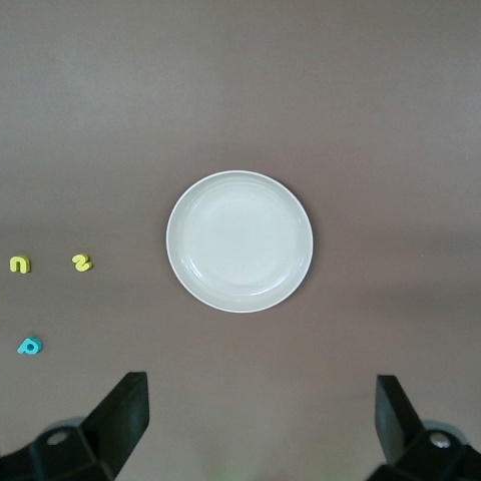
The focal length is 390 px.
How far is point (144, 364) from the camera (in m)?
0.60
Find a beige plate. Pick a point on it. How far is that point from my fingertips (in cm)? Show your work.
Where the fingertips would meet: at (265, 383), depth ≈ 16.4 cm
Beige plate: at (239, 241), depth ≈ 54.4 cm
Ahead = object depth - fingertip depth = 54.4 - 16.4 = 38.0 cm
Right of the fingertips ≈ -6.1 cm
Down from the fingertips ≈ -6.1 cm
Total distance = sqrt(ahead^2 + right^2 + down^2) = sqrt(38.0^2 + (-6.1)^2 + (-6.1)^2) = 39.0 cm
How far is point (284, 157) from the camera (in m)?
0.52
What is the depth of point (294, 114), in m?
0.51
